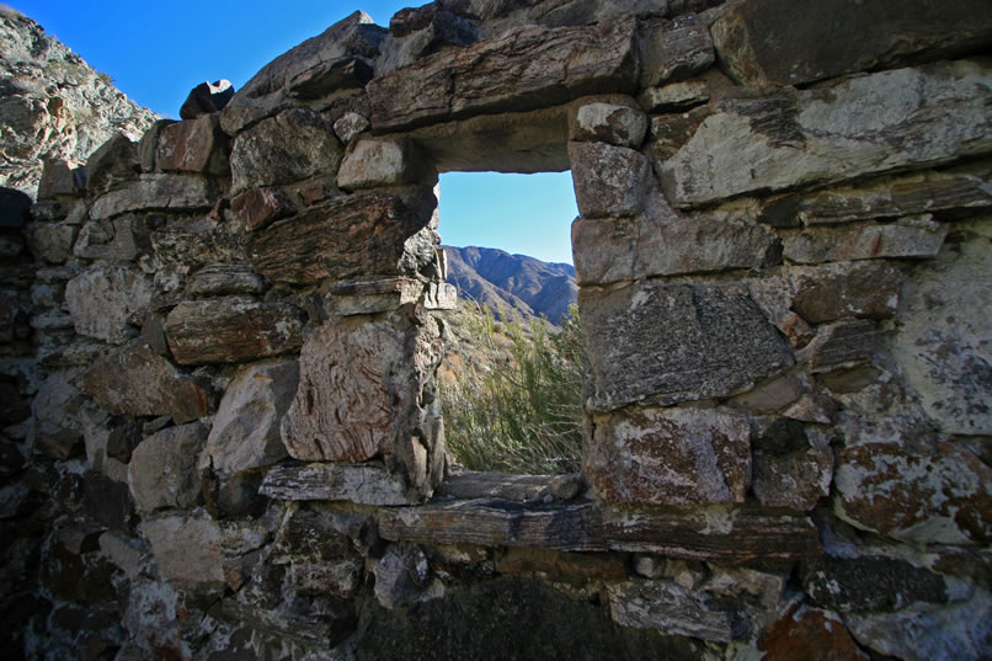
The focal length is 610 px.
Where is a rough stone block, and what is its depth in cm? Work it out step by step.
Position in the image: (507, 74)
Edges: (372, 101), (633, 49)
Span in the image = √((633 - 372)² + (101 - 49)²) = 266 px
True span ≈ 94.0 cm
Depth = focal length · true span / span in the image = 610 · 94.0 / 266 = 215.6 cm
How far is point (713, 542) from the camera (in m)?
1.883
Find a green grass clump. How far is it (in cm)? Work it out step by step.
Position in the image: (518, 396)
Edges: (504, 472), (534, 319)
Span in the image = √((534 - 504)² + (472 - 319)²) = 156 px
True span ≈ 112.2 cm
Depth = focal length · true span / span in the image = 610 · 112.2 / 156 = 438.7 cm
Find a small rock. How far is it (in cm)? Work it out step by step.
Position in the image: (670, 457)
Edges: (585, 458), (750, 456)
Span in the image = √((750 - 585)² + (458 - 456)²) = 165 px
True span ≈ 52.3 cm
Depth = focal length · true span / span in the image = 610 · 52.3 / 165 = 193.4 cm
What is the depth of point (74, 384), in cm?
312.6
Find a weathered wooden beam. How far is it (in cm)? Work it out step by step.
Position in the image: (609, 528)
Edges: (380, 521), (816, 536)
Span in the image = √((816 - 380)² + (536 - 521)²) = 436 px
True span ≈ 142.4 cm
Depth = focal length · true span / span in the image = 610 · 142.4 / 436 = 199.2 cm
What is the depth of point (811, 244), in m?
1.878
